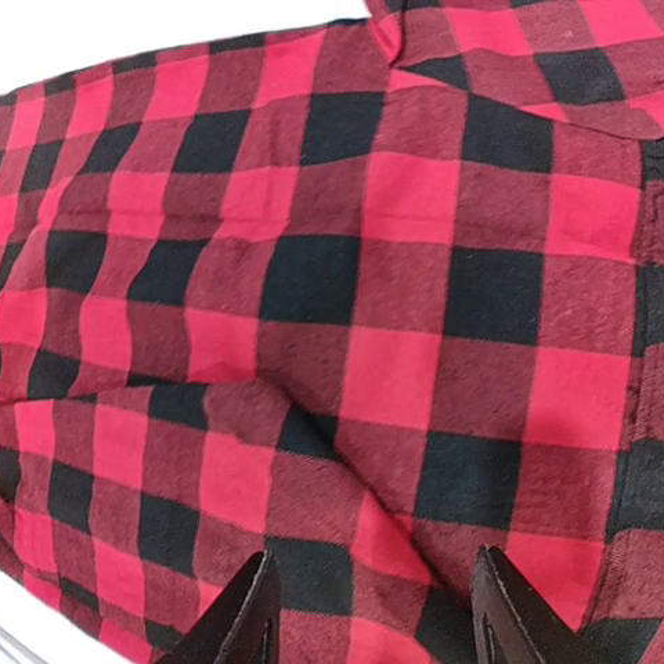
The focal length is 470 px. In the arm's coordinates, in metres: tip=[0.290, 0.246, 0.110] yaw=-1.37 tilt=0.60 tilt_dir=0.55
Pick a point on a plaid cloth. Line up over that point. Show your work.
Plaid cloth: pixel (400, 289)
Spot straight below the gripper: (428, 488)
Offset right in the picture ≈ -0.009 m
Offset up in the picture ≈ 0.082 m
Picture right, in the arm's axes = (cos(yaw), sin(yaw)) = (cos(-1.37), sin(-1.37)) = (0.199, -0.980)
Picture up, in the arm's axes = (-sin(yaw), cos(yaw)) = (0.980, 0.199)
Move = offset right × picture right + offset up × picture up = -0.009 × (0.199, -0.980) + 0.082 × (0.980, 0.199) = (0.079, 0.025) m
Target = tip + move = (0.290, 0.246) + (0.079, 0.025) = (0.369, 0.271) m
Distance to move = √(0.079² + 0.025²) = 0.083 m
Lined up to begin with (within 0.02 m)? 0.083 ≥ 0.02, so no
